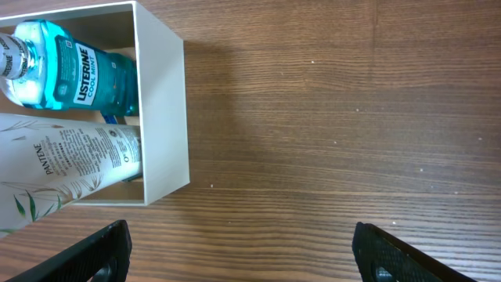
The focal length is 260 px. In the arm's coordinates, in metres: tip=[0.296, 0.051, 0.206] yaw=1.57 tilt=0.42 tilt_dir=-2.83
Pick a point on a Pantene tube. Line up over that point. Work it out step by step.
Pantene tube: pixel (66, 157)
Going straight down, the gripper lands at: (272, 163)
Offset right in the image: about -0.136 m
Offset up in the image: about 0.020 m
Image right, in the arm's axes = (cos(yaw), sin(yaw)) = (cos(1.57), sin(1.57)) = (0.001, 1.000)
Image up, in the arm's axes = (-sin(yaw), cos(yaw)) = (-1.000, 0.001)
Move = offset right * image right + offset up * image up = -0.136 * (0.001, 1.000) + 0.020 * (-1.000, 0.001) = (-0.020, -0.136) m
New position = tip + move = (0.296, 0.051) + (-0.020, -0.136) = (0.276, -0.085) m
Distance to move = sqrt((-0.020)^2 + (-0.136)^2) = 0.137 m
Lined up to begin with (within 0.02 m)? 0.137 >= 0.02, so no
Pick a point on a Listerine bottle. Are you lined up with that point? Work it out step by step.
Listerine bottle: pixel (61, 75)
Going straight down, the gripper lands at: (272, 163)
Offset right in the image: about -0.178 m
Offset up in the image: about 0.086 m
Image right, in the arm's axes = (cos(yaw), sin(yaw)) = (cos(1.57), sin(1.57)) = (0.001, 1.000)
Image up, in the arm's axes = (-sin(yaw), cos(yaw)) = (-1.000, 0.001)
Move = offset right * image right + offset up * image up = -0.178 * (0.001, 1.000) + 0.086 * (-1.000, 0.001) = (-0.086, -0.178) m
New position = tip + move = (0.296, 0.051) + (-0.086, -0.178) = (0.210, -0.127) m
Distance to move = sqrt((-0.086)^2 + (-0.178)^2) = 0.198 m
Lined up (within 0.02 m)? 0.198 >= 0.02, so no
